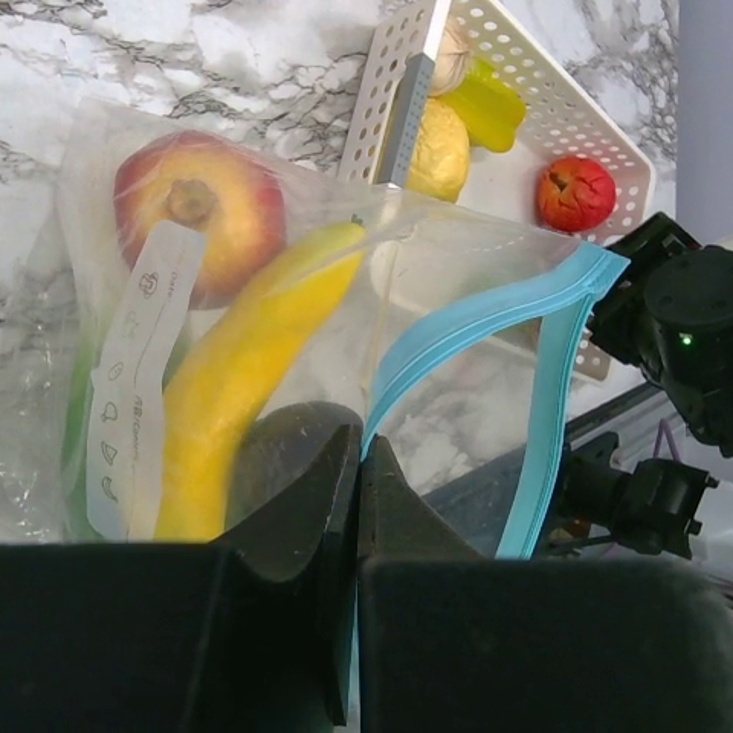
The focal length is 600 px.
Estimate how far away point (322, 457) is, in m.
0.122
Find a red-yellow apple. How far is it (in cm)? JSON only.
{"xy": [574, 191], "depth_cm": 51.0}
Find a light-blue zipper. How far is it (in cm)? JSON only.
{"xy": [477, 321], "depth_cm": 14.8}
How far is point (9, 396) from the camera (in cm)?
30.2
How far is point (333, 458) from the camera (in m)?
0.120
